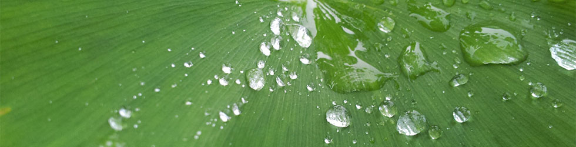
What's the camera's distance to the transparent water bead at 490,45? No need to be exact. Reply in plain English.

Roughly 9 cm.

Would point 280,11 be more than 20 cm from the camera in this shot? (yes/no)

no

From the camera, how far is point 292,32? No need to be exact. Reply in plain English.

9 cm, roughly.

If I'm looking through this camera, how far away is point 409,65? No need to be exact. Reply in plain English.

It's 9 cm away.

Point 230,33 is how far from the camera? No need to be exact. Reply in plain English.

It's roughly 9 cm from the lens.

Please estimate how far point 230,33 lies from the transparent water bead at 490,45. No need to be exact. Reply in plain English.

Straight line: 6 cm.

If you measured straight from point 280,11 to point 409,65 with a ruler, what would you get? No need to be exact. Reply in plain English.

approx 3 cm

